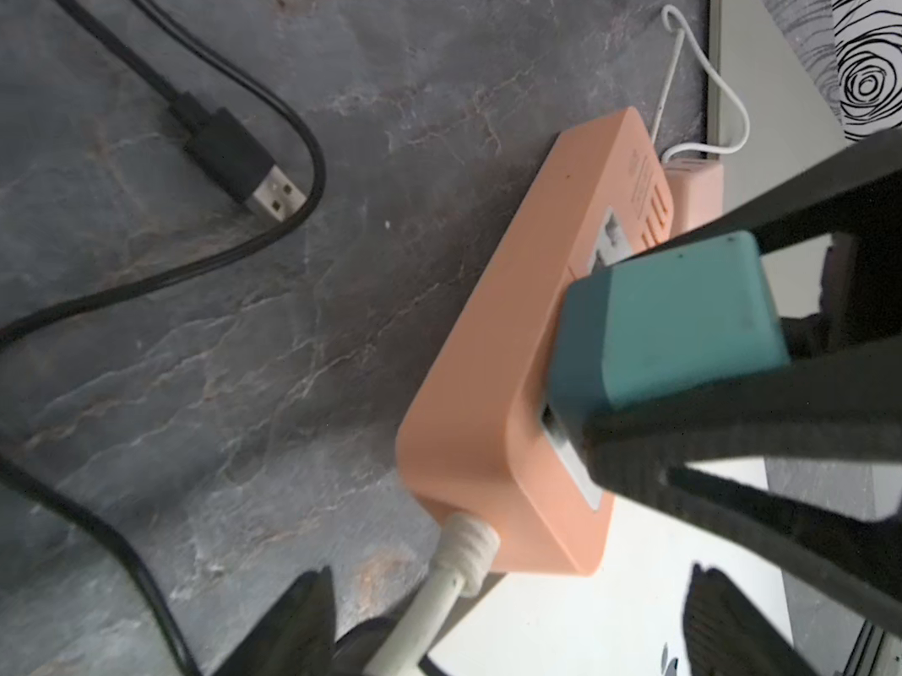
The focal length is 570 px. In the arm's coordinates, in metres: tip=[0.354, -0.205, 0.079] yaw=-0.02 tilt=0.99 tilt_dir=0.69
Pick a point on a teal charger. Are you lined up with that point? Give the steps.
Teal charger: pixel (667, 321)
Spot straight below the gripper: (291, 512)
Offset right in the picture ≈ 0.033 m
Offset up in the picture ≈ 0.044 m
Picture right, in the arm's axes = (cos(yaw), sin(yaw)) = (cos(-0.02), sin(-0.02)) = (1.000, -0.020)
Picture up, in the arm's axes = (-sin(yaw), cos(yaw)) = (0.020, 1.000)
Move = offset right * picture right + offset up * picture up = 0.033 * (1.000, -0.020) + 0.044 * (0.020, 1.000) = (0.034, 0.043) m
Target = tip + move = (0.354, -0.205) + (0.034, 0.043) = (0.388, -0.162) m
Length of the move = sqrt(0.034^2 + 0.043^2) = 0.055 m
Lined up (within 0.02 m)? 0.055 >= 0.02, so no
